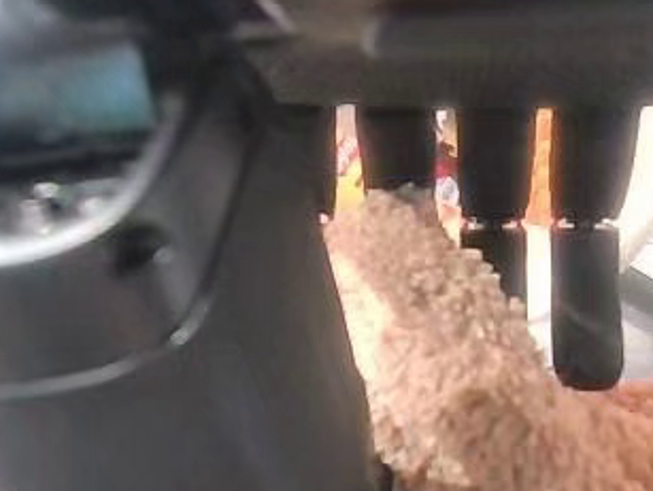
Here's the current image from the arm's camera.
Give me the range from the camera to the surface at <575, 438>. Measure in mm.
73mm
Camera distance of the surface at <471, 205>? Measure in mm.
137mm
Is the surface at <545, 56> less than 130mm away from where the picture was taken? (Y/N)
Y
